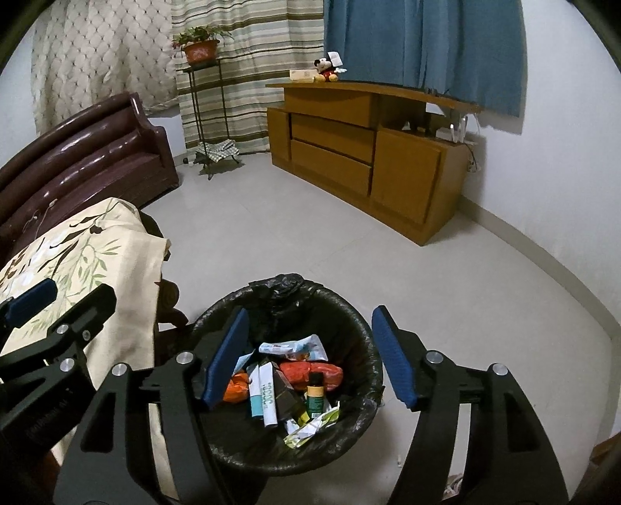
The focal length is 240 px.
farther one between the table at (128, 253) and the bin at (360, 423): The table
the point at (333, 257) depth estimate: 107.8 cm
straight-line distance the bin at (360, 423) to the cabinet at (408, 175): 100.7 cm
est. distance the point at (196, 251) to the table at (128, 253): 99.4 cm
farther target (the point at (456, 228), the cabinet at (408, 175)): The point at (456, 228)
the point at (308, 56) to the point at (333, 270) dist: 180.7 cm
the point at (450, 262) depth from viewpoint: 101.9 cm
the point at (333, 270) depth value: 102.3 cm
